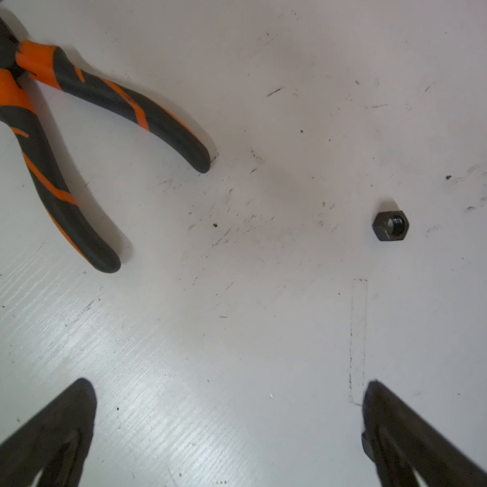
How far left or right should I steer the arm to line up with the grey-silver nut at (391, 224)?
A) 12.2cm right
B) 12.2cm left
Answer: A) 12.2cm right
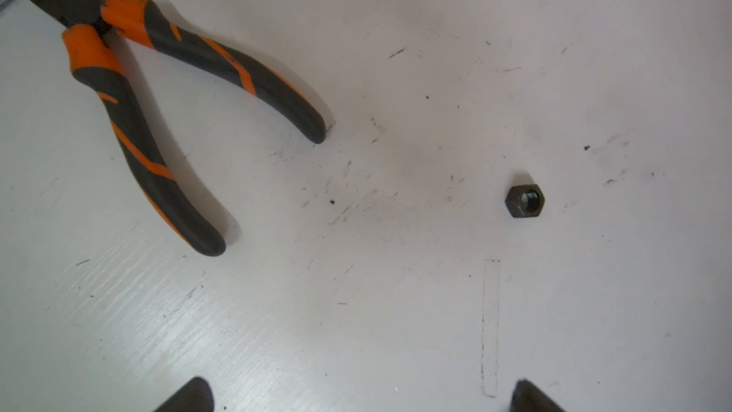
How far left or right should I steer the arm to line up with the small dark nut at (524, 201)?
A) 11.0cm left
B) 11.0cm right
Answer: B) 11.0cm right
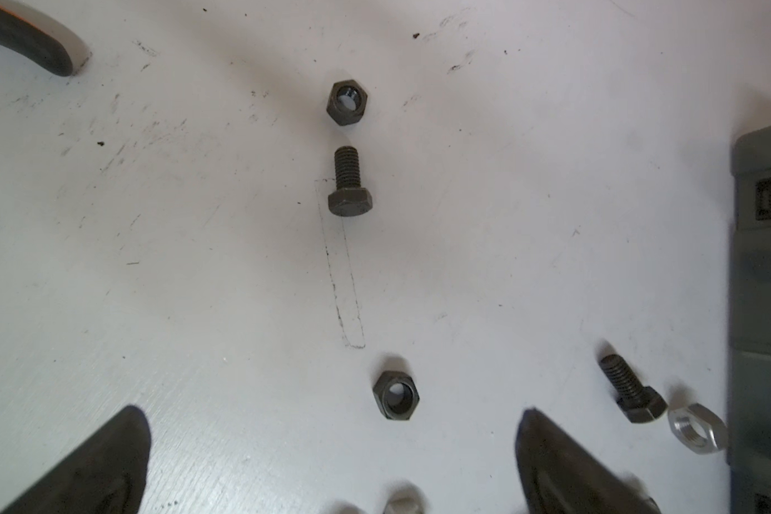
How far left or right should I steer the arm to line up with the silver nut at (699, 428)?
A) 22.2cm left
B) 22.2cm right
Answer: B) 22.2cm right
